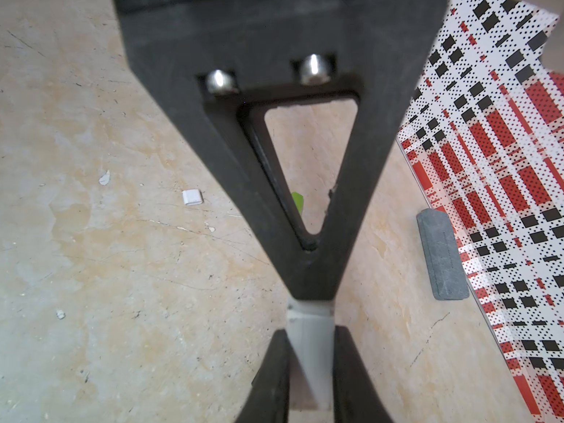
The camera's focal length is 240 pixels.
shallower of pixel <25, 243> and pixel <467, 401>	Pixel <25, 243>.
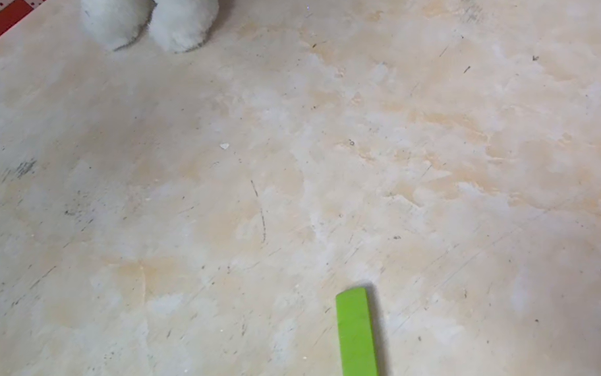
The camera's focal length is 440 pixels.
shallower of pixel <30, 188> and pixel <255, 223>	Pixel <255, 223>.
